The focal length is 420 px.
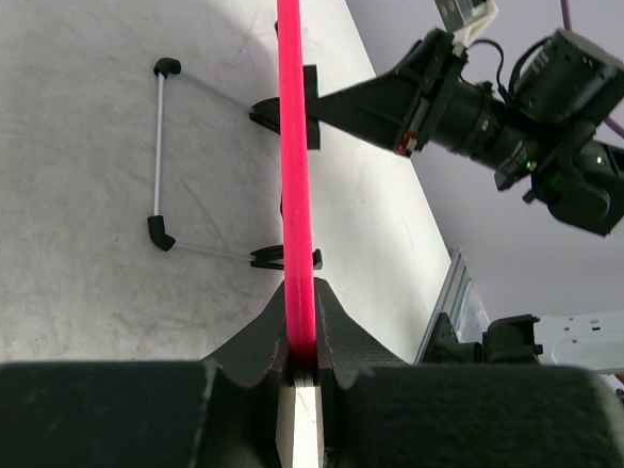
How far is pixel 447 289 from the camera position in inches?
29.64

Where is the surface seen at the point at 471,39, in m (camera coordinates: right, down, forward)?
(0.133, -0.162, 0.350)

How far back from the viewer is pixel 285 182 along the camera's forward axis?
106 mm

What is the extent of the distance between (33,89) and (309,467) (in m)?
0.348

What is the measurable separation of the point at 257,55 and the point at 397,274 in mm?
344

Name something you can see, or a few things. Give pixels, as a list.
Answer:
- wire stand (160, 149)

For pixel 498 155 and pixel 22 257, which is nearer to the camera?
pixel 22 257

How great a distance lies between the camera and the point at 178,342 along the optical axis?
0.286 metres

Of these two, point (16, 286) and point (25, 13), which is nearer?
point (16, 286)

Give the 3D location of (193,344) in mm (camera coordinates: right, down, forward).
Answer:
(-84, 79, 294)

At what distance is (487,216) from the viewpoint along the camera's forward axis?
2.593 feet

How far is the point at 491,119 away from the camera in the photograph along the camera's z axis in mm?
351

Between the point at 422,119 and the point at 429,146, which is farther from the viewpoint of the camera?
the point at 429,146

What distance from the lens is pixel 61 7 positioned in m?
0.281

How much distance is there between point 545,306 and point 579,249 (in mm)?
135

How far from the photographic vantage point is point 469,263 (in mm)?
846

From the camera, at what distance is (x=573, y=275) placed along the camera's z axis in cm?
76.7

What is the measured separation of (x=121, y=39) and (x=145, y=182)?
114 millimetres
